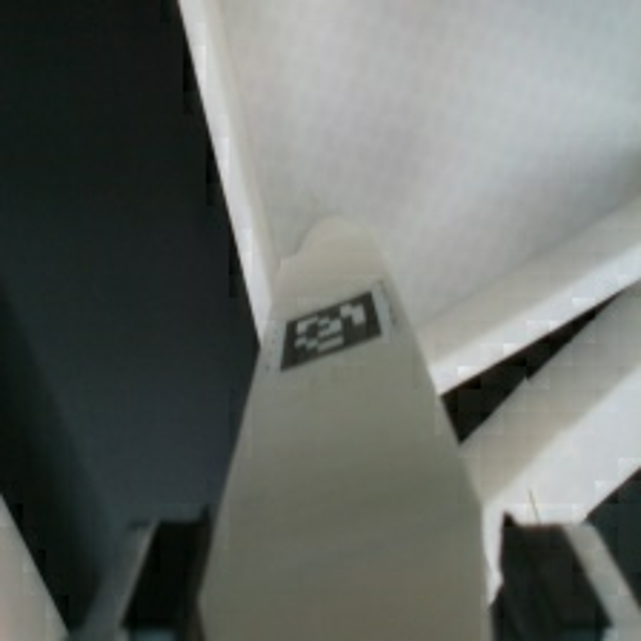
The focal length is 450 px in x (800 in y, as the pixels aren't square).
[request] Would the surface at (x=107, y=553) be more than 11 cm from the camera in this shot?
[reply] Yes
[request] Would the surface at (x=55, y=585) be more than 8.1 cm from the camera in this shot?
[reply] Yes
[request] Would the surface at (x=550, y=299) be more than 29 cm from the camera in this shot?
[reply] No
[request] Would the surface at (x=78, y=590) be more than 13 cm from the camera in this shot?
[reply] Yes
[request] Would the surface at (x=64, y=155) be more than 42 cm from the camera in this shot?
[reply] No
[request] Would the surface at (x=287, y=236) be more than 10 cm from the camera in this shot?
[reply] Yes
